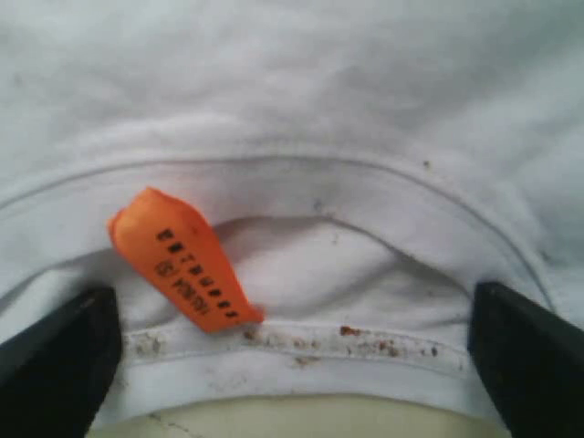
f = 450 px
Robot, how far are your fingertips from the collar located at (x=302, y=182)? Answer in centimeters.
3.9 cm
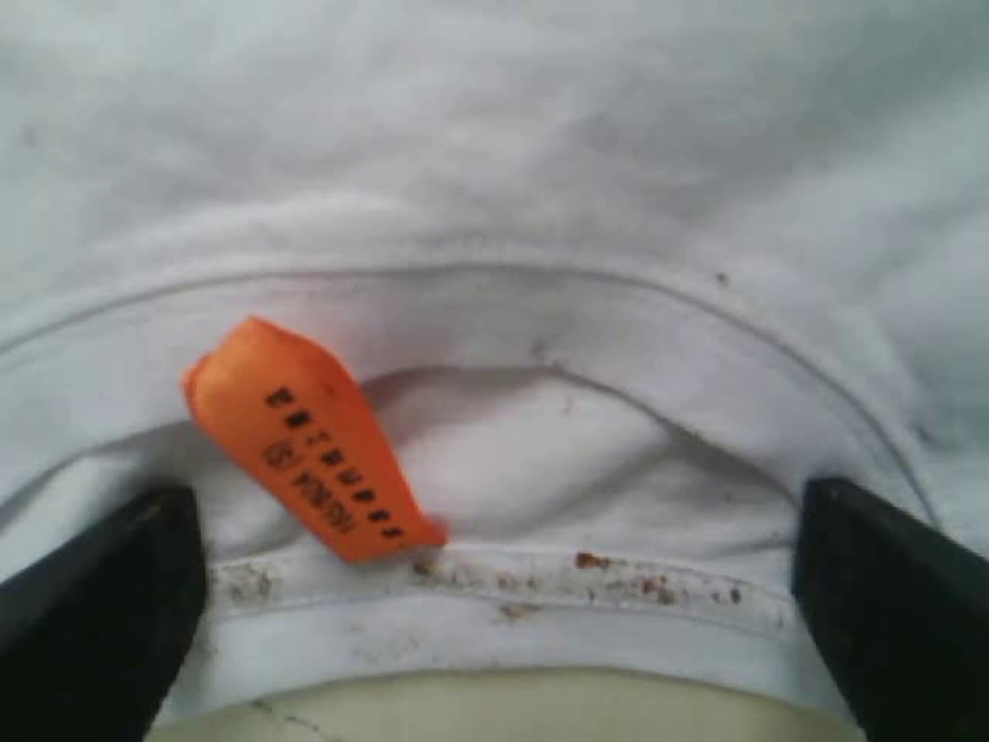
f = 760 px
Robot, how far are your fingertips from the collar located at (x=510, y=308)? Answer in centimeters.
3.9 cm
